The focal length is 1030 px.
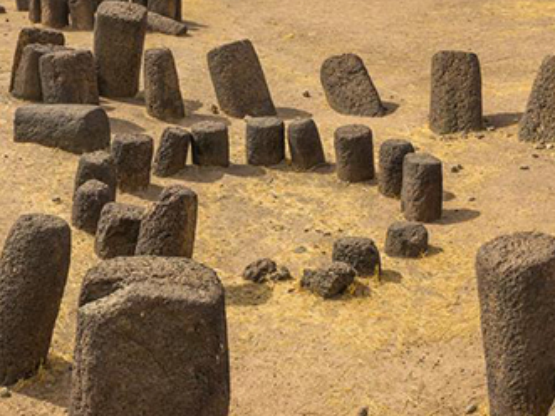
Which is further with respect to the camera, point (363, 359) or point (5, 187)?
point (5, 187)

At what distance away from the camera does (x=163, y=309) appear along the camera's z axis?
6980 mm

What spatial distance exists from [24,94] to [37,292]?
904 centimetres

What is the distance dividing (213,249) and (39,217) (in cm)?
345

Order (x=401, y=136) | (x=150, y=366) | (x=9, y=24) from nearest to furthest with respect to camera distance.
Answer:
(x=150, y=366) → (x=401, y=136) → (x=9, y=24)

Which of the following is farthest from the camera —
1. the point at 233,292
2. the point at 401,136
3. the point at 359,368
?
the point at 401,136

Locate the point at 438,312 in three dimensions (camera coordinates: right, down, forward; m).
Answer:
(1.58, 1.03, 10.09)

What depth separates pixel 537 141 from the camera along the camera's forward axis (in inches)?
593

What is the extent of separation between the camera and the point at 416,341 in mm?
9512

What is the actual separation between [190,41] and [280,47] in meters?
2.03

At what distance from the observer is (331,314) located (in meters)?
10.1

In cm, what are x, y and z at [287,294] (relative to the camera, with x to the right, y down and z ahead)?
(10, 89, 1062)

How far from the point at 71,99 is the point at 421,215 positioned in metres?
6.35

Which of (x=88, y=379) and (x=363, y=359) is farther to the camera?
(x=363, y=359)

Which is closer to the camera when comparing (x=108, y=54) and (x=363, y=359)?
(x=363, y=359)

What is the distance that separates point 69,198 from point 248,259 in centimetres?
270

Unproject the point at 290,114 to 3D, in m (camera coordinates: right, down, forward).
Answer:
(0.23, -1.60, 17.59)

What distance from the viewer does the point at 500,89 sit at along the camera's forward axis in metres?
18.6

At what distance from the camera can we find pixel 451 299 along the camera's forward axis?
10.4m

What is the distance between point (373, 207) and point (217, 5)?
16585 millimetres

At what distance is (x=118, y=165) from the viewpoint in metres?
13.2

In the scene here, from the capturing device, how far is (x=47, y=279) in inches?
337

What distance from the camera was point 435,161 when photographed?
1249 centimetres
